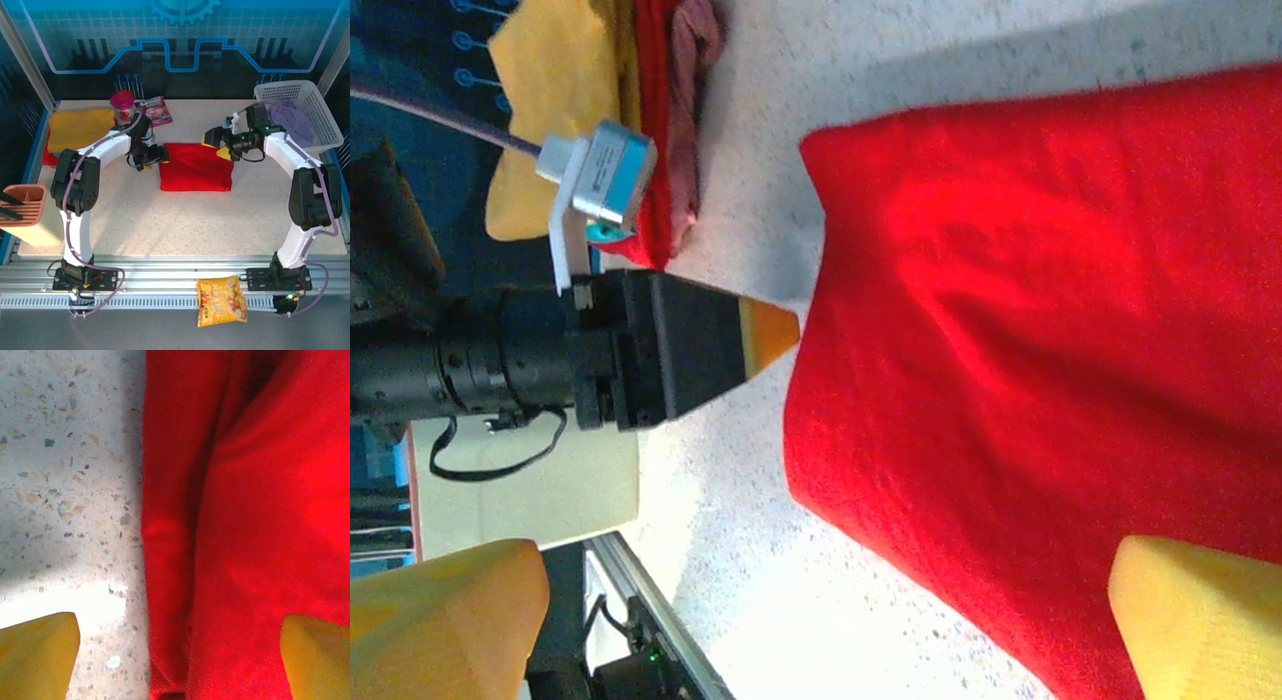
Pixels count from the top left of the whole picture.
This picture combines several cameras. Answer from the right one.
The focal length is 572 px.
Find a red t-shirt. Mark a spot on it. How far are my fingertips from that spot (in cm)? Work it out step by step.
Where the fingertips would meet: pixel (826, 568), depth ~ 9.3 cm
Red t-shirt: pixel (1050, 322), depth ~ 19.7 cm
Ahead = object depth - fingertip depth = 19.7 - 9.3 = 10.4 cm
Right of the fingertips ~ 7.9 cm
Down from the fingertips ~ -4.6 cm
Total distance = sqrt(ahead**2 + right**2 + down**2) = sqrt(10.4**2 + 7.9**2 + (-4.6)**2) = 13.8 cm
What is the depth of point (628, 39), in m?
0.38
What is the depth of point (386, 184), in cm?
20.6
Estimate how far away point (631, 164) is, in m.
0.25
